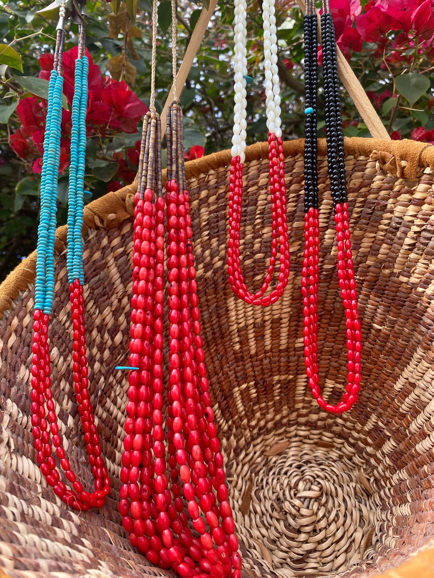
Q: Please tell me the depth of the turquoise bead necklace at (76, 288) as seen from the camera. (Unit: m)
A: Depth: 0.403 meters.
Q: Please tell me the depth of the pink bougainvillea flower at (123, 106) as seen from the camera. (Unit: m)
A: Depth: 0.460 meters.
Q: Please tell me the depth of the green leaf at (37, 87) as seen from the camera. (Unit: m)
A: Depth: 0.415 meters.
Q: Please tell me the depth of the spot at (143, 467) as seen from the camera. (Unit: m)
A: Depth: 0.387 meters.
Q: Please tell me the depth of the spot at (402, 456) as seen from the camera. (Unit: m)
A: Depth: 0.502 meters.
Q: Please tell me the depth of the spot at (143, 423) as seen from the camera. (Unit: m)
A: Depth: 0.379 meters.
